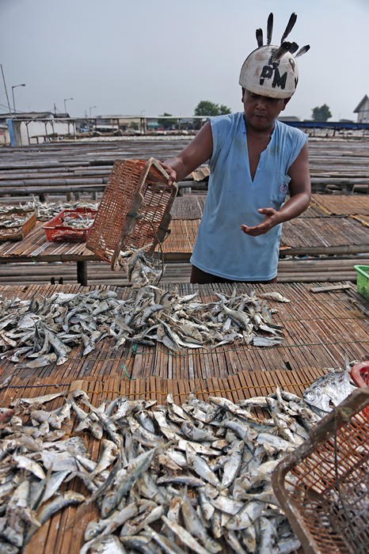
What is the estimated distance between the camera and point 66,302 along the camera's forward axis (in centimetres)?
317

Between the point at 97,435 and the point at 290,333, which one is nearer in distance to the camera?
the point at 97,435

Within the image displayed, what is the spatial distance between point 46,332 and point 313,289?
2601mm

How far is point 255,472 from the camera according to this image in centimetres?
162

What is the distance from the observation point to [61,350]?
8.28 ft

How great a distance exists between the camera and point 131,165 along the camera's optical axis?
9.58 ft

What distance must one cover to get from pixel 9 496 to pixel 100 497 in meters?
0.41

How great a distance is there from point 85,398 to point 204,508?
0.94 metres

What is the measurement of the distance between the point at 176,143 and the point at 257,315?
1134cm

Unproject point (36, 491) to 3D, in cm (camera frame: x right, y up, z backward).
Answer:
(-68, -99, -153)

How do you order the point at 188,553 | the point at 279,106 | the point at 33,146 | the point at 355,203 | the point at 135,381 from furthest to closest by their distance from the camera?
1. the point at 33,146
2. the point at 355,203
3. the point at 279,106
4. the point at 135,381
5. the point at 188,553

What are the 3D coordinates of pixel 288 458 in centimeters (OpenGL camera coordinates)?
(43, -75, -137)

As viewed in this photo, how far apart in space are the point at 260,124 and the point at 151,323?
185 centimetres

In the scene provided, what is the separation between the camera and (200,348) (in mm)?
2574

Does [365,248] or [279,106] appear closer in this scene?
[279,106]

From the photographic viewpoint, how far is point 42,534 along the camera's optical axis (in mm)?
1389

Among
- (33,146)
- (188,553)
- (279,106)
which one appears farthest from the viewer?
(33,146)

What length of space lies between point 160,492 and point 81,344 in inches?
54.1

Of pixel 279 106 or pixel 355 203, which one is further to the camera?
pixel 355 203

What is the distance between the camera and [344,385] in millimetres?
2107

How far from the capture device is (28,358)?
2.52 meters

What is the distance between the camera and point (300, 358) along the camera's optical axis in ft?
8.17

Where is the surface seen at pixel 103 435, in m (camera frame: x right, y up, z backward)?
(-0.45, -0.89, -1.85)
